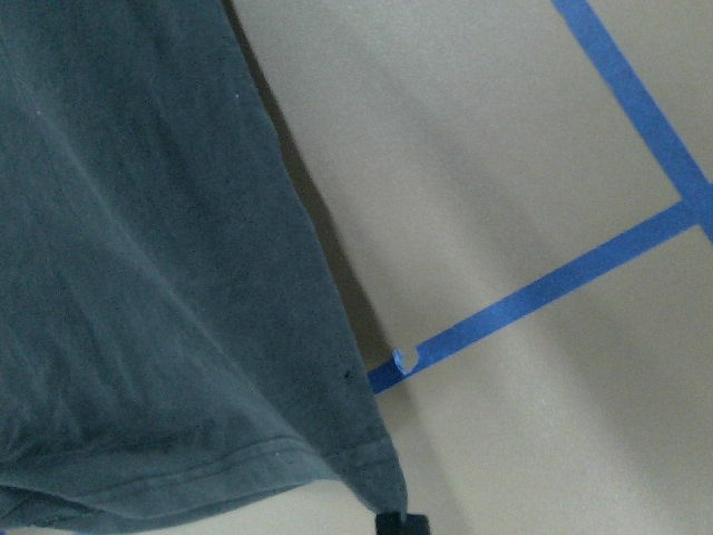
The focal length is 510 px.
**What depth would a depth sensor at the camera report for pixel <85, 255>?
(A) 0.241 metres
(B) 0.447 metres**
(A)

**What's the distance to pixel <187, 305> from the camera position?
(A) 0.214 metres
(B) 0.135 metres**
(A)

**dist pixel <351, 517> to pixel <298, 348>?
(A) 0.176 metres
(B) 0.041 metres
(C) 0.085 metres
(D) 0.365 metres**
(C)

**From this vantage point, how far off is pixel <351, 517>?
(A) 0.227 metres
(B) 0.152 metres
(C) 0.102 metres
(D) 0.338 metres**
(A)

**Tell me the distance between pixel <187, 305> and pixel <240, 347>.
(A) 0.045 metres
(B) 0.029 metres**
(B)

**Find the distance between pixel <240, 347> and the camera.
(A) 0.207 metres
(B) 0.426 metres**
(A)

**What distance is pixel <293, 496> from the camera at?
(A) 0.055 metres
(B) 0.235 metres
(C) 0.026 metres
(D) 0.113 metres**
(B)

